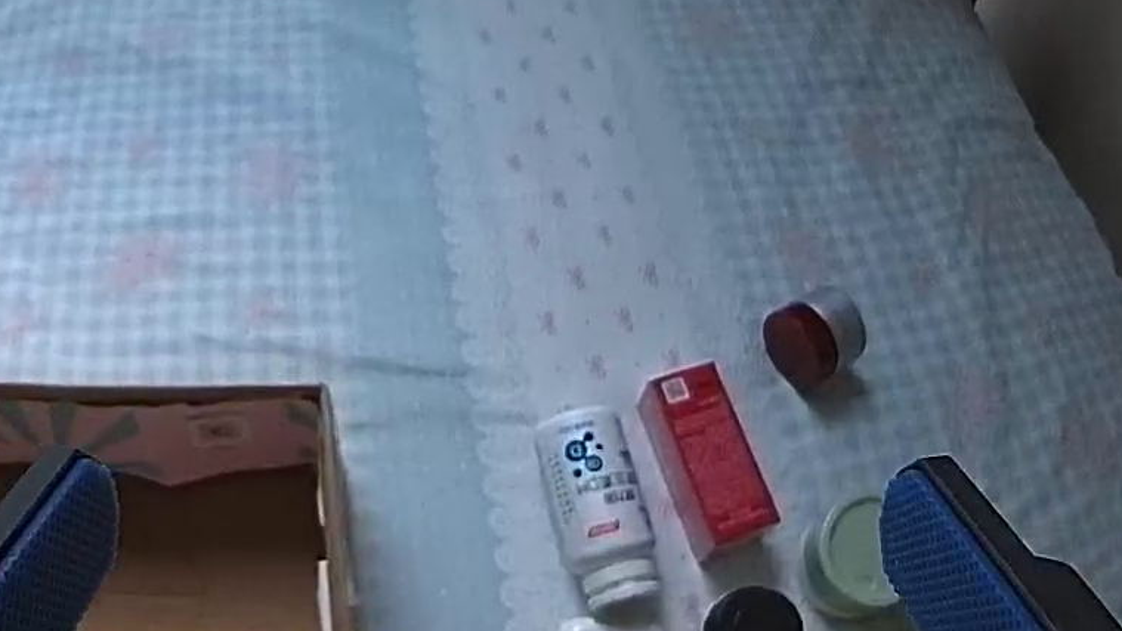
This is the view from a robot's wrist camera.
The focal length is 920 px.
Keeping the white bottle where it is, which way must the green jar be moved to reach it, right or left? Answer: left
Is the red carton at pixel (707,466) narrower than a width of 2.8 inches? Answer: Yes
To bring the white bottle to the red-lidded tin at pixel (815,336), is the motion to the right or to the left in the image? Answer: right
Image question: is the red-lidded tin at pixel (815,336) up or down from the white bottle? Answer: up
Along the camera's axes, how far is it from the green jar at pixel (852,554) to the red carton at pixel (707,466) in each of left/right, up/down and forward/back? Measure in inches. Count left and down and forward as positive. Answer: (+3.1, -1.9, +1.1)
